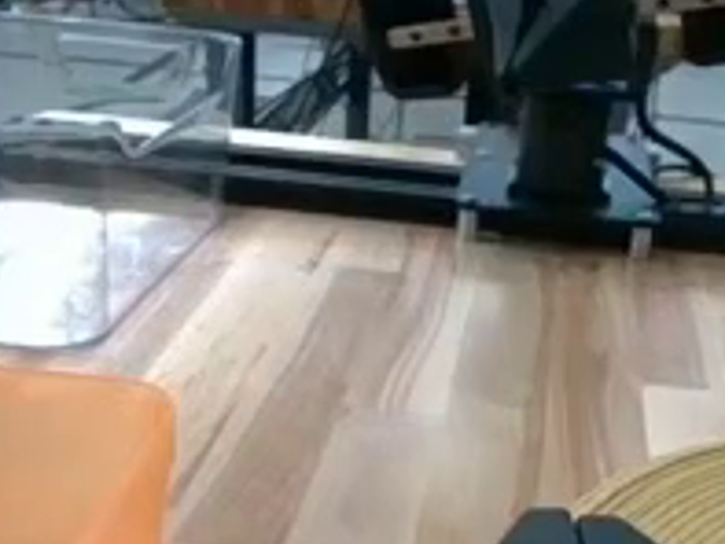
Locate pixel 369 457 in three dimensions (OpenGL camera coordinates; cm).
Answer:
(0.4, -7.3, -46.5)

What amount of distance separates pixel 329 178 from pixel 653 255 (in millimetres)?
216

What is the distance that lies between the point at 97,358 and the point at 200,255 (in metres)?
0.139

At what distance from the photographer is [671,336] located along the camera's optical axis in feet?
1.934

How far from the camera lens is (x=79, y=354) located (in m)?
0.552

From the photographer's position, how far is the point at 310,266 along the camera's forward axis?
66.2 centimetres

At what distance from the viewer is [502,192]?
748mm

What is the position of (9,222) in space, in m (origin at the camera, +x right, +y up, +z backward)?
(-0.201, 0.027, -0.715)

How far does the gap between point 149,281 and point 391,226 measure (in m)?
0.170

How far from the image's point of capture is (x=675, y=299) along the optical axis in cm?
63.4

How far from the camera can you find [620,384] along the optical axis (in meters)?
0.536

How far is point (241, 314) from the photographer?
0.597 meters

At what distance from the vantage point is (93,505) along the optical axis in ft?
1.301

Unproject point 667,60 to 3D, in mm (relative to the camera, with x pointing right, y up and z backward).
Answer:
(143, 98, -552)

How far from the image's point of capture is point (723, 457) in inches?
18.40
